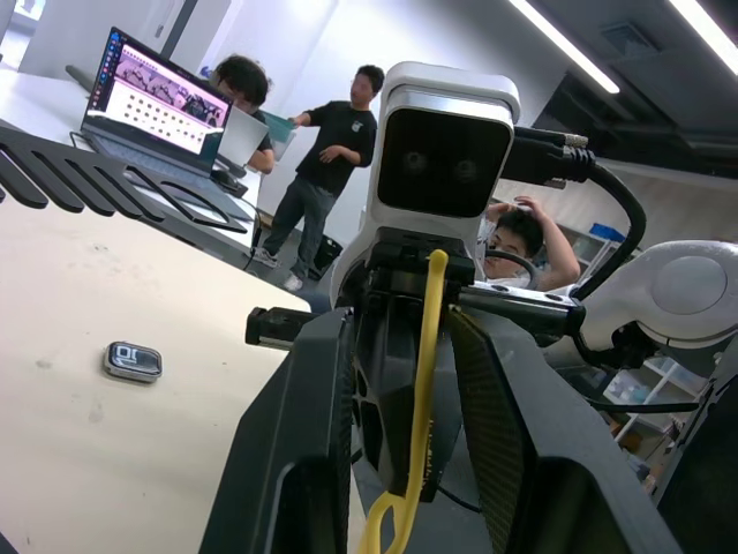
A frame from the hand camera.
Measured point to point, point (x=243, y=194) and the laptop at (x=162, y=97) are 12.7 inches apart.
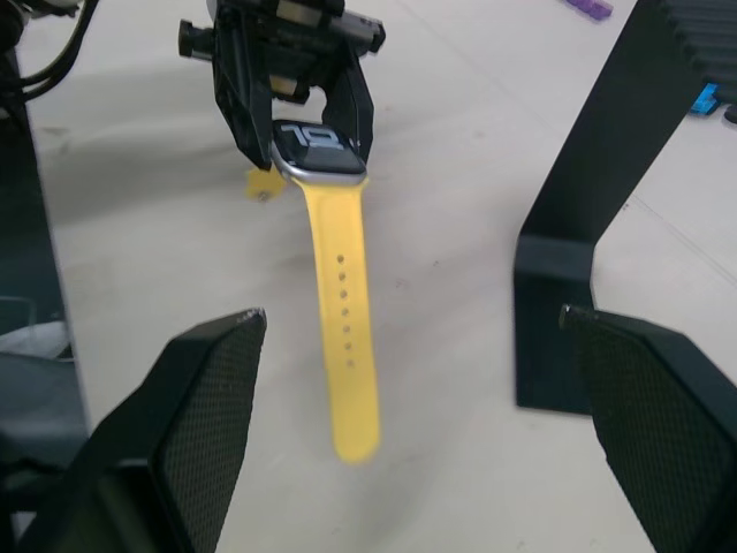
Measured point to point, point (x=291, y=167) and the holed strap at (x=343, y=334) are 2.7 inches apart.
